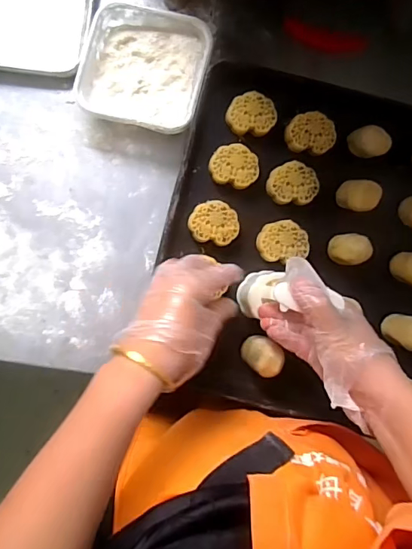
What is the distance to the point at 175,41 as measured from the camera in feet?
1.924

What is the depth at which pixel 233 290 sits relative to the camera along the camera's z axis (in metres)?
0.580

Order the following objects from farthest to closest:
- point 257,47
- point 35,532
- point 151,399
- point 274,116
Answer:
point 257,47 → point 274,116 → point 151,399 → point 35,532

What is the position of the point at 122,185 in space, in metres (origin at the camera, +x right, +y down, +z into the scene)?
(-0.116, -0.124, 0.619)

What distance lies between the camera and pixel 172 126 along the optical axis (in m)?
0.570

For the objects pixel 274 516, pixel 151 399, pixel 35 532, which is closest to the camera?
pixel 274 516

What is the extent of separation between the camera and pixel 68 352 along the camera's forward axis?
606 mm

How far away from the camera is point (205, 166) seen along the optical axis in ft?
1.890

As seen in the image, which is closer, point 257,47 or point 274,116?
point 274,116

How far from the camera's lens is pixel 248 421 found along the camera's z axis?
0.530 m

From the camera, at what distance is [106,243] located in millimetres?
619

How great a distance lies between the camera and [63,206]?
60.9 cm

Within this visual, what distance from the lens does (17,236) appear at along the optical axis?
604 mm

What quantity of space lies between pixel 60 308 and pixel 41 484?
0.911 ft

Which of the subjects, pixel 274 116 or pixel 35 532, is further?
pixel 274 116

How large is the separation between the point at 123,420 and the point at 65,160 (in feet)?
1.229

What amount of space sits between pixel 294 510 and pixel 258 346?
224 mm

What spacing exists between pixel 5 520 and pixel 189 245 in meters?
0.335

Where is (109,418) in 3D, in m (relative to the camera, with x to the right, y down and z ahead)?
(-0.079, 0.114, 0.386)

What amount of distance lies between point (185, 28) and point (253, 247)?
0.999ft

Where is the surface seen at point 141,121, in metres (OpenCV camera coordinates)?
(-0.083, -0.196, 0.565)

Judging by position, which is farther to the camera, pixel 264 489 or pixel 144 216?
pixel 144 216
